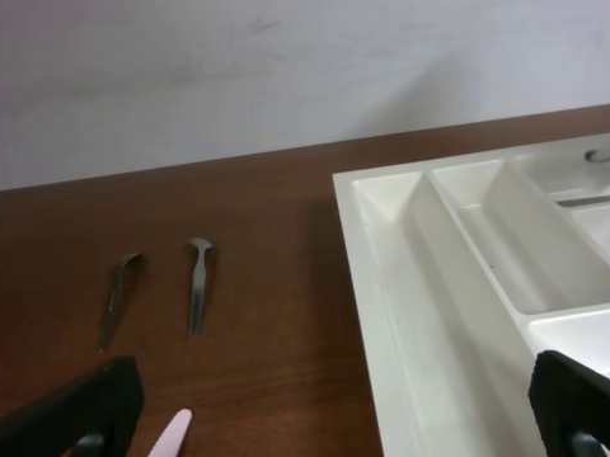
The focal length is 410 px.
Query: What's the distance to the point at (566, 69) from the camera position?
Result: 0.553 metres
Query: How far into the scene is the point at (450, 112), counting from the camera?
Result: 0.588 metres
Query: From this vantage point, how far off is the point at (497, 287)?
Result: 0.260 metres
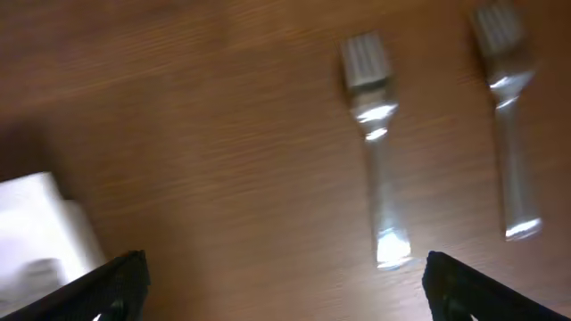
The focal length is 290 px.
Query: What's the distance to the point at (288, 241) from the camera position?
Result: 0.237 metres
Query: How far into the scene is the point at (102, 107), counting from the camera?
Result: 0.216 metres
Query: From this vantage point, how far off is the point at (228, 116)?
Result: 0.218 metres
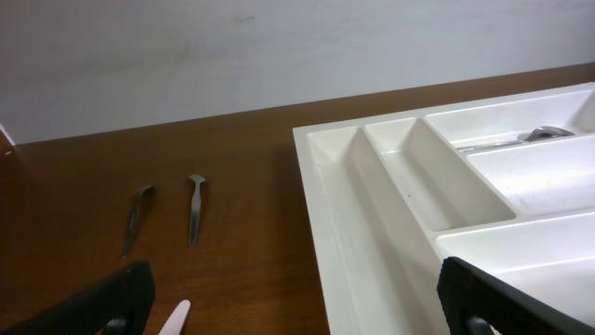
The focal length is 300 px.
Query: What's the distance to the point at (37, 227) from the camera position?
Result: 0.380 metres
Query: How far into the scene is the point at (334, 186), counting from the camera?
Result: 0.390 metres
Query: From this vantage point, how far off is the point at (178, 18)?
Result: 0.500 metres
